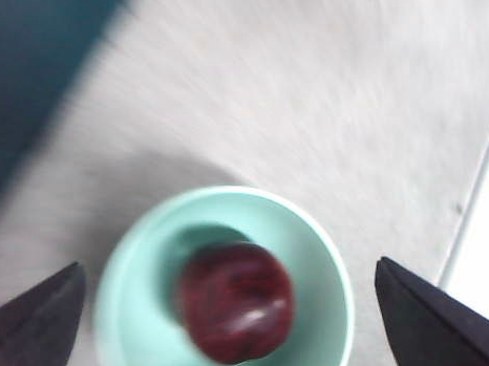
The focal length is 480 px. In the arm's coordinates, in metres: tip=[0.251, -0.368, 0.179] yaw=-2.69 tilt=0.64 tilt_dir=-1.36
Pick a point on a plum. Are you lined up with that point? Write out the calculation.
Plum: pixel (237, 301)
Spot straight below the gripper: (194, 279)
Offset right in the picture ≈ 0.019 m
Offset up in the picture ≈ -0.011 m
Picture right, in the arm's axes = (cos(yaw), sin(yaw)) = (cos(-2.69), sin(-2.69)) = (-0.900, -0.436)
Picture up, in the arm's axes = (-sin(yaw), cos(yaw)) = (0.436, -0.900)
Move = offset right * picture right + offset up * picture up = 0.019 * (-0.900, -0.436) + (-0.011) * (0.436, -0.900) = (-0.022, 0.002) m
New position = tip + move = (0.251, -0.368) + (-0.022, 0.002) = (0.229, -0.366) m
Length of the move = sqrt((-0.022)^2 + 0.002^2) = 0.022 m
Lined up (within 0.02 m)? 0.022 >= 0.02, so no
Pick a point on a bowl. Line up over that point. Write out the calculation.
Bowl: pixel (128, 298)
Spot straight below the gripper: (194, 279)
Offset right in the picture ≈ -0.031 m
Offset up in the picture ≈ -0.009 m
Picture right, in the arm's axes = (cos(yaw), sin(yaw)) = (cos(-2.69), sin(-2.69)) = (-0.900, -0.436)
Picture up, in the arm's axes = (-sin(yaw), cos(yaw)) = (0.436, -0.900)
Move = offset right * picture right + offset up * picture up = -0.031 * (-0.900, -0.436) + (-0.009) * (0.436, -0.900) = (0.024, 0.022) m
New position = tip + move = (0.251, -0.368) + (0.024, 0.022) = (0.275, -0.346) m
Length of the move = sqrt(0.024^2 + 0.022^2) = 0.033 m
Already lined up (within 0.02 m)? 0.033 >= 0.02, so no
